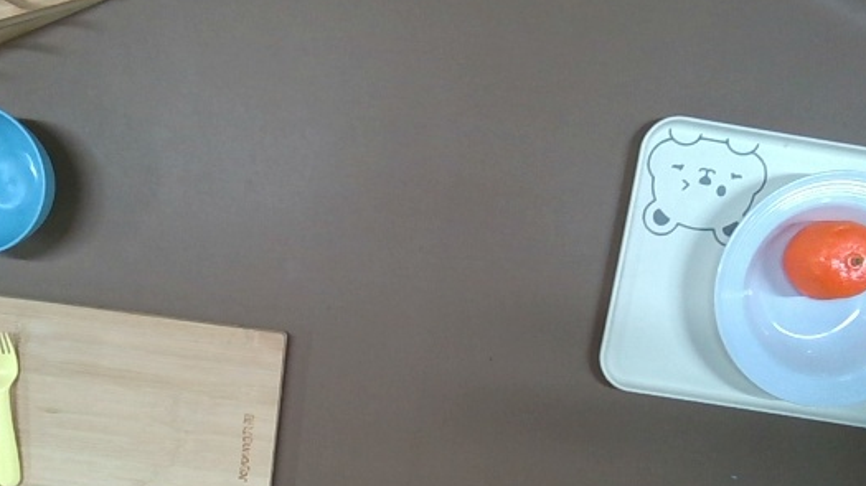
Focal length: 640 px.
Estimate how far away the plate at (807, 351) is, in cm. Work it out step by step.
Physical span ≈ 22.4 cm
Opposite edges: (814, 175), (814, 404)
Apparent span = 404 - 175 = 229 px
Distance from the camera = focal length * physical span / apparent span = 640 * 22.4 / 229 = 62.6 cm
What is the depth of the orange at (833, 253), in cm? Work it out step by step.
Physical span ≈ 6.9 cm
Opposite edges: (833, 221), (833, 297)
Apparent span = 297 - 221 = 76 px
Distance from the camera = focal length * physical span / apparent span = 640 * 6.9 / 76 = 58.1 cm
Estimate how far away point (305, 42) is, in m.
0.602
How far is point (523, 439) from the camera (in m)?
0.643
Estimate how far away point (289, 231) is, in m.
0.623
